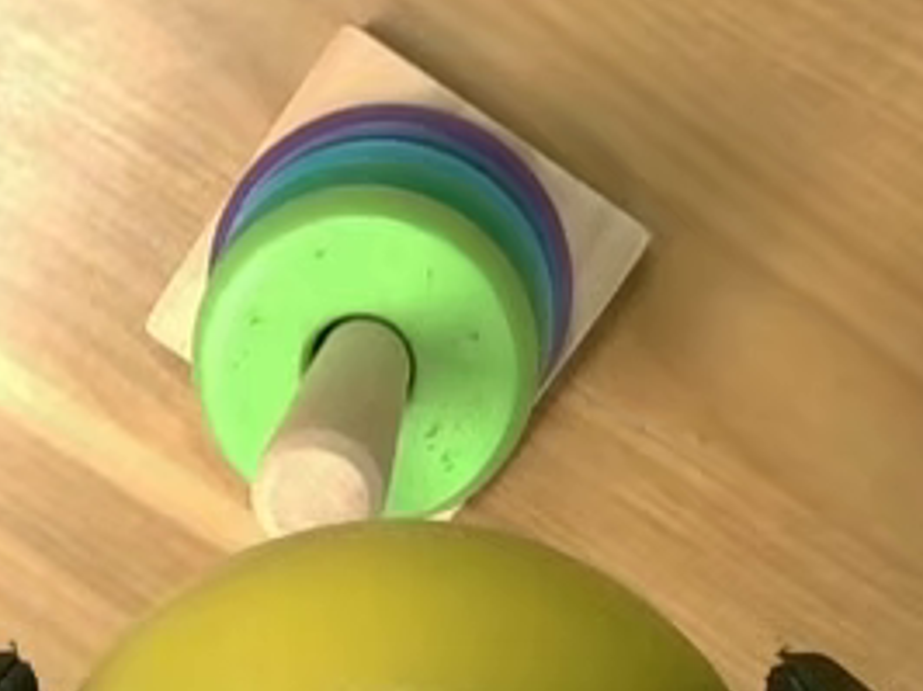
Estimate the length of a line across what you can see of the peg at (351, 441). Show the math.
True size: about 1.3 cm
Edges: (288, 412), (395, 461)
Apparent size = sqrt((395 - 288)^2 + (461 - 412)^2) = 118 px
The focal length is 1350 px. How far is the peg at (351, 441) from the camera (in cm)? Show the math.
Depth = focal length * true size / apparent size = 1350 * 1.3 / 118 = 14.9 cm
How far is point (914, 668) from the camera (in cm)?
32.6
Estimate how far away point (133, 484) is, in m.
0.331
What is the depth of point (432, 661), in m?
0.074
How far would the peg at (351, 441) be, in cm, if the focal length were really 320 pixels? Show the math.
Depth = focal length * true size / apparent size = 320 * 1.3 / 118 = 3.5 cm
